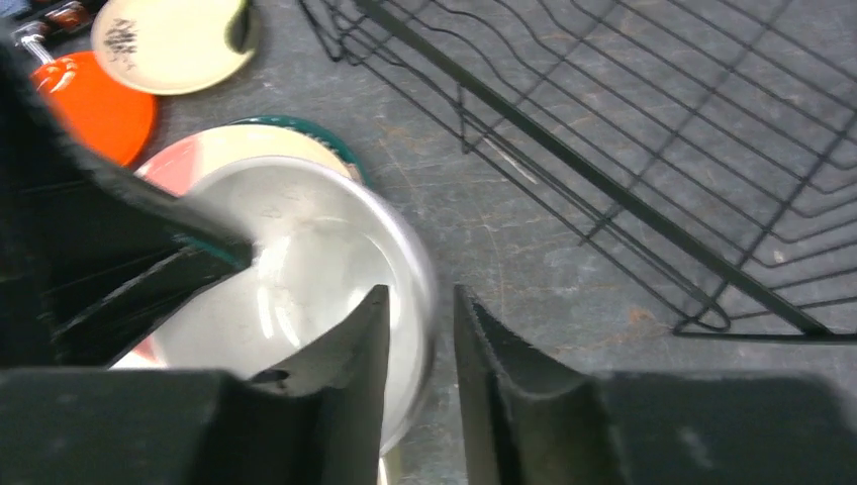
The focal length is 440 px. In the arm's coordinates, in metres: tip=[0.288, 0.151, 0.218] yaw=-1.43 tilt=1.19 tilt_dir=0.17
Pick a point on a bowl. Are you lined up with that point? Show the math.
Bowl: at (341, 247)
Where the gripper would land, going straight down: (421, 293)
Gap right in the image ≈ -0.036 m
Gap up in the image ≈ 0.024 m
Image right, in the arm's axes = (cos(yaw), sin(yaw)) = (cos(-1.43), sin(-1.43)) = (0.140, -0.990)
Image up, in the arm's axes = (-sin(yaw), cos(yaw)) = (0.990, 0.140)
Move = gap right · image right + gap up · image up = -0.036 · (0.140, -0.990) + 0.024 · (0.990, 0.140) = (0.019, 0.039) m
Target = tip + move = (0.288, 0.151) + (0.019, 0.039) = (0.307, 0.190) m
Length of the move = √(0.019² + 0.039²) = 0.043 m
Lined up (within 0.02 m)? 0.043 ≥ 0.02, so no
